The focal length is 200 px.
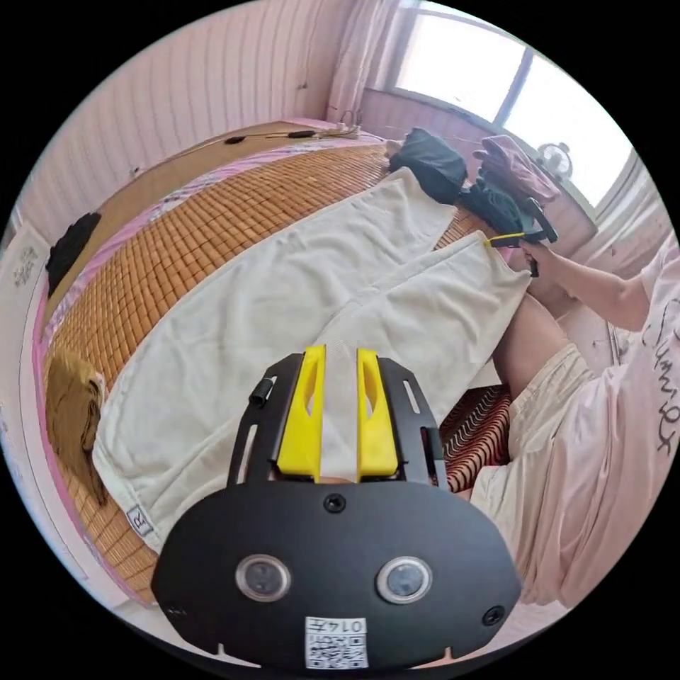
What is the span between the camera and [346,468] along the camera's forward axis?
0.21 metres

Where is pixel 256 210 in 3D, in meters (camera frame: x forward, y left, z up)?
(0.415, 0.220, 0.351)

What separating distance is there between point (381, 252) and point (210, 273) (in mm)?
357

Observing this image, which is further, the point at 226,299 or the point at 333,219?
the point at 333,219

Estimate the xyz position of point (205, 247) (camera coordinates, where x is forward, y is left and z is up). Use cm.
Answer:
(35.3, 30.7, 22.4)

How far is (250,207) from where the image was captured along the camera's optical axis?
16.42 inches

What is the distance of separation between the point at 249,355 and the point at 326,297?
6.24 inches

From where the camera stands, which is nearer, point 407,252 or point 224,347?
point 224,347

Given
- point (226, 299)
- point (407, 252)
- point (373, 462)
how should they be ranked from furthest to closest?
point (407, 252)
point (226, 299)
point (373, 462)

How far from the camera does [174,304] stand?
29.3 cm

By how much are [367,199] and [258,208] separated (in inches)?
11.71

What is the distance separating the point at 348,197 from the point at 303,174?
22.4 centimetres

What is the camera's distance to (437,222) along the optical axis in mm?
477

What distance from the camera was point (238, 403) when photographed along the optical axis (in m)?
0.25

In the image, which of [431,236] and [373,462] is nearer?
[373,462]

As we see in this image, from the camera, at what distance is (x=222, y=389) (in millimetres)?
255

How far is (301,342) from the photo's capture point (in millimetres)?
299

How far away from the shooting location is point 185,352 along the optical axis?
0.869ft

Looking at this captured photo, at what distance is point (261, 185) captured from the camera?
46.1 centimetres

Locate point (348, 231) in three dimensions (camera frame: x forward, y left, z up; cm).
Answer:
(41.1, -1.3, 26.5)

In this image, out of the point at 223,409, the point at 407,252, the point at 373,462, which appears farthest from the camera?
the point at 407,252

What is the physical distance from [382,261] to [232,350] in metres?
0.33

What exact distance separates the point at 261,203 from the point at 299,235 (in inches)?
7.51
